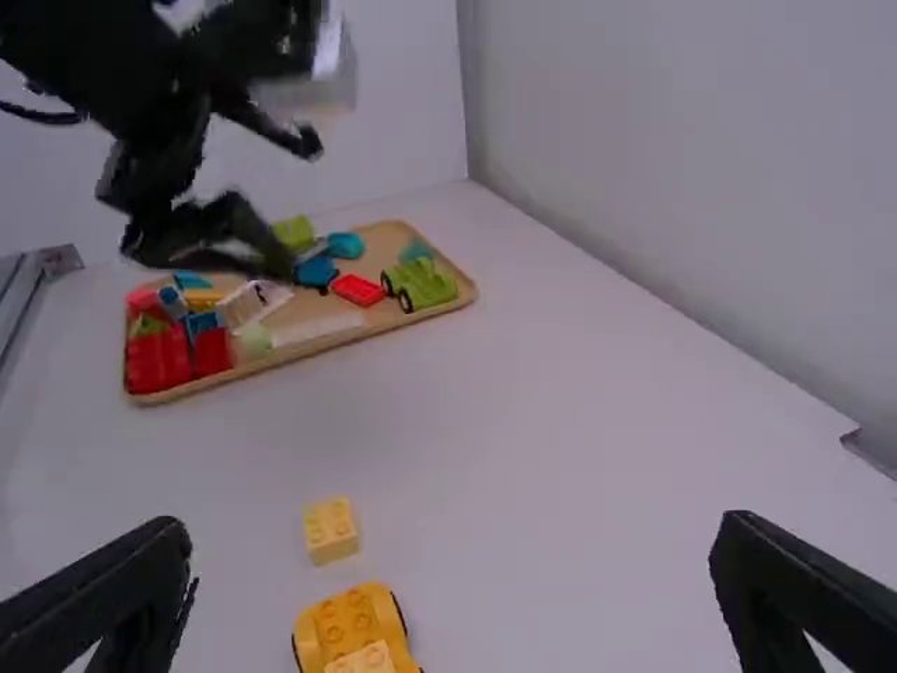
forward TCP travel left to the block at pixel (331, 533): 19.9 cm.
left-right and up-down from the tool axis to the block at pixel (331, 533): Left 8.0 cm, then down 19.7 cm.
